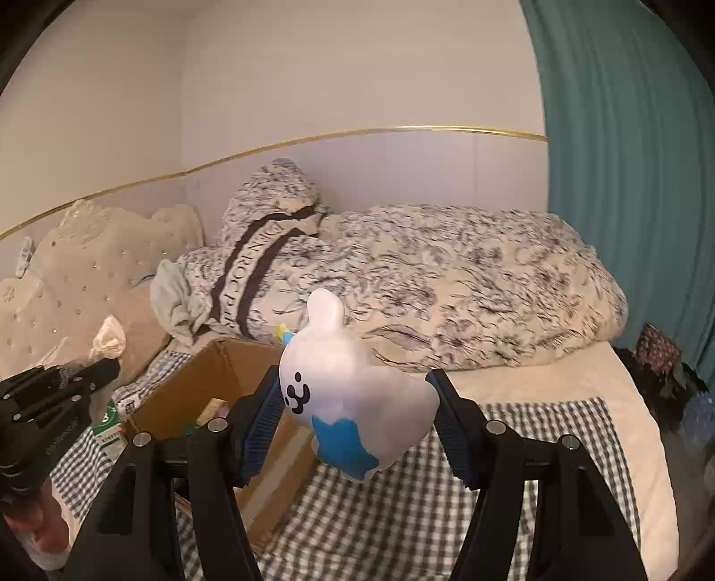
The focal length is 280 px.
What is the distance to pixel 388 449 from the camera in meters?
0.07

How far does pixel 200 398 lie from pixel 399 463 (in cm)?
35.1

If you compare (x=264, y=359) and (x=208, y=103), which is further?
(x=208, y=103)

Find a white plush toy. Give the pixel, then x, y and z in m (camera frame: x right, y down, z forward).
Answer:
(352, 403), at (-0.001, 0.030, 0.077)

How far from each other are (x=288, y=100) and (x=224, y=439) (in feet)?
4.88

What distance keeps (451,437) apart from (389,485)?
33.8 cm

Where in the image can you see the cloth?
[107,343]

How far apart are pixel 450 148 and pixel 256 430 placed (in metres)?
1.21

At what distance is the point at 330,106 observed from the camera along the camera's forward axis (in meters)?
1.05

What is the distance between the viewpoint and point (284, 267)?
605 mm

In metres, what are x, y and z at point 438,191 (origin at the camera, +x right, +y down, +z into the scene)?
(0.347, -0.467, 1.081)

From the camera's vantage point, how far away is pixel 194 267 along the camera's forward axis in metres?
0.68

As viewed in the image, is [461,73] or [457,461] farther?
[461,73]

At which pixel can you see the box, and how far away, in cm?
(196, 393), 40.2 cm

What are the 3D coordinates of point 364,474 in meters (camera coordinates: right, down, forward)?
(0.003, 0.056, 0.076)

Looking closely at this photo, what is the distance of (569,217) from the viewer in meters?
0.94

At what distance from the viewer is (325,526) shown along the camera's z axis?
27.3 cm

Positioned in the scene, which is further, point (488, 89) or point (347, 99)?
point (347, 99)

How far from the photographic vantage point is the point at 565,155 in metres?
0.82

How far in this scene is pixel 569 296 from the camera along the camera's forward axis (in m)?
0.51
